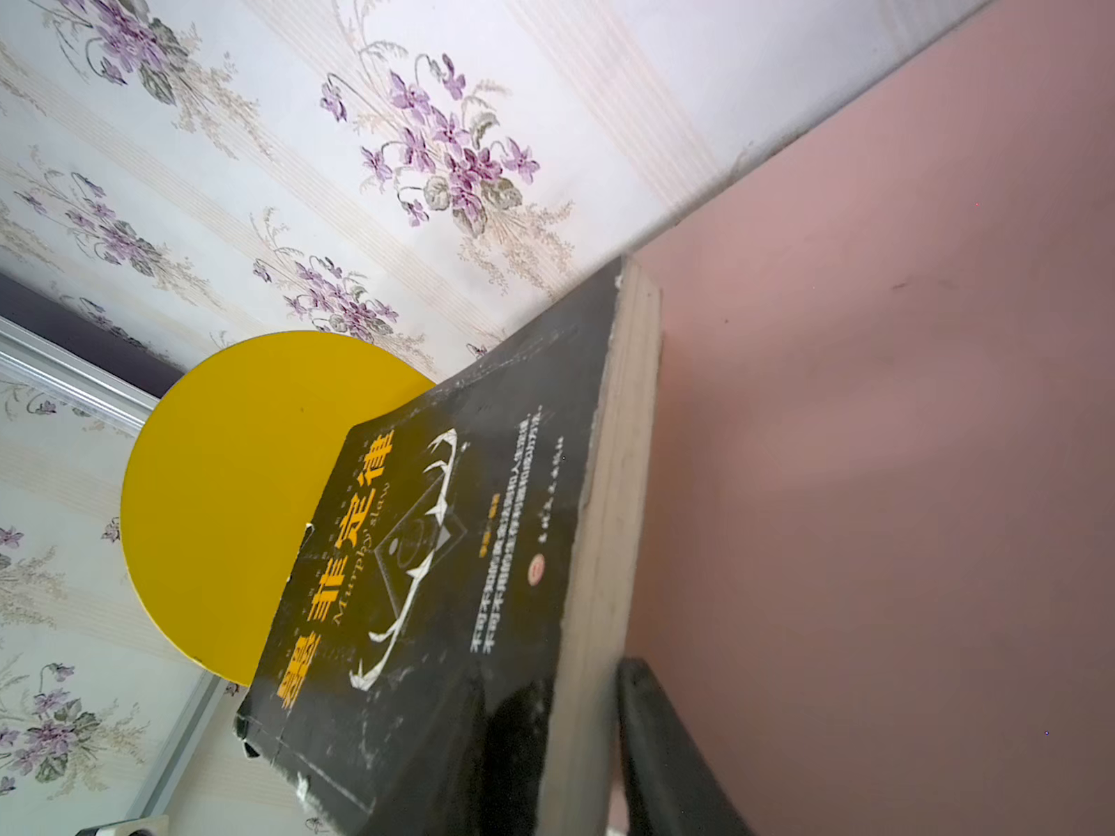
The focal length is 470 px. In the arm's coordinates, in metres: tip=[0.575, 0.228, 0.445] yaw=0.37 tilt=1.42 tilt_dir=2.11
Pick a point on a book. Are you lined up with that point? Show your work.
Book: pixel (455, 599)
Spot straight below the gripper: (540, 681)
Gap right in the picture ~ -0.020 m
Gap up in the picture ~ 0.022 m
Picture right, in the arm's axes = (cos(yaw), sin(yaw)) = (cos(0.37), sin(0.37)) = (0.932, 0.362)
Picture up, in the arm's axes = (-sin(yaw), cos(yaw)) = (-0.362, 0.932)
Move = gap right * picture right + gap up * picture up = -0.020 * (0.932, 0.362) + 0.022 * (-0.362, 0.932) = (-0.027, 0.013) m
New position = tip + move = (0.575, 0.228) + (-0.027, 0.013) = (0.548, 0.241) m
Length of the move = sqrt((-0.027)**2 + 0.013**2) = 0.030 m
Lined up (within 0.02 m)? 0.030 >= 0.02, so no
